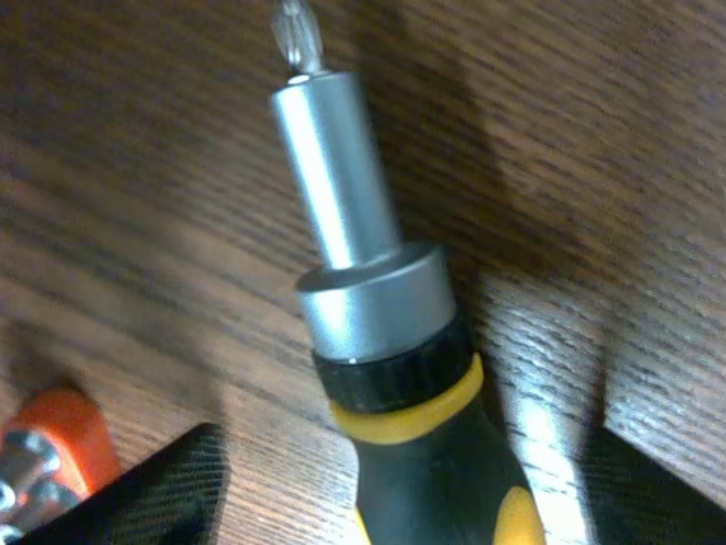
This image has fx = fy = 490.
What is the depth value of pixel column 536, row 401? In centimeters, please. 9.2 cm
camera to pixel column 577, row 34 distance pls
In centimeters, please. 6.8 cm
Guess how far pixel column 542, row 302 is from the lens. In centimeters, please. 8.4 cm
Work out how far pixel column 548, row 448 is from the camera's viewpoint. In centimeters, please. 9.6 cm
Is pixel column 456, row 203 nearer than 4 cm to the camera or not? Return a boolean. False
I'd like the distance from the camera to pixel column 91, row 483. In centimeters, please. 10.3 cm
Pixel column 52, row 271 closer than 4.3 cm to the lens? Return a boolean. False
